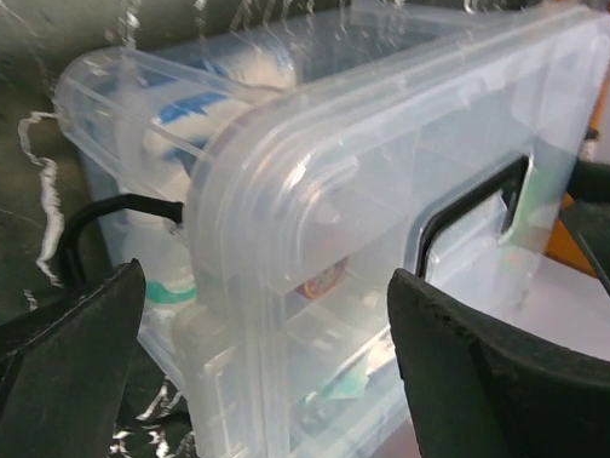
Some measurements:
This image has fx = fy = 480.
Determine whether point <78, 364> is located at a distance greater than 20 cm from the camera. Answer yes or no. No.
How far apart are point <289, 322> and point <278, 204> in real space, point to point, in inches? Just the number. 1.6
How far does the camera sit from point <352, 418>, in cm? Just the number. 21.3
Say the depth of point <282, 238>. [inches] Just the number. 4.4
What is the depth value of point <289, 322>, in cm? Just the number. 13.1
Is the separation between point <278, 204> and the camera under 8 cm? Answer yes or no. No.
